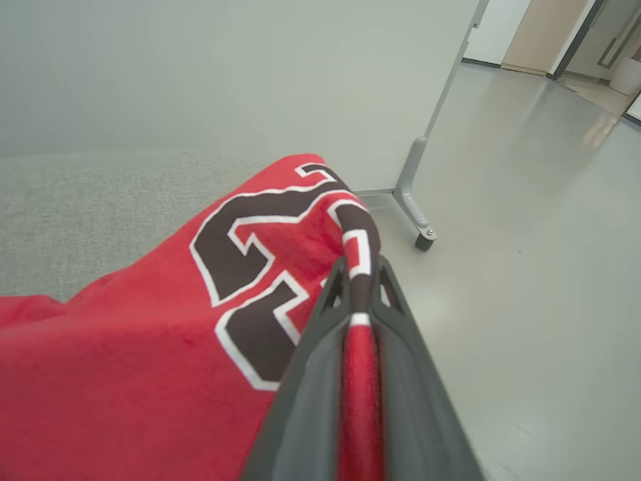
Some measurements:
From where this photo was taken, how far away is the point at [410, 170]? Approximately 34.8 inches.
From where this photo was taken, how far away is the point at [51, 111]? Approximately 20.7 inches.
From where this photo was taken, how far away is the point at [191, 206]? Approximately 11.1 inches.
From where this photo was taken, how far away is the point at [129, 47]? Approximately 19.8 inches.
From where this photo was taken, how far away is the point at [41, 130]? Approximately 21.2 inches.
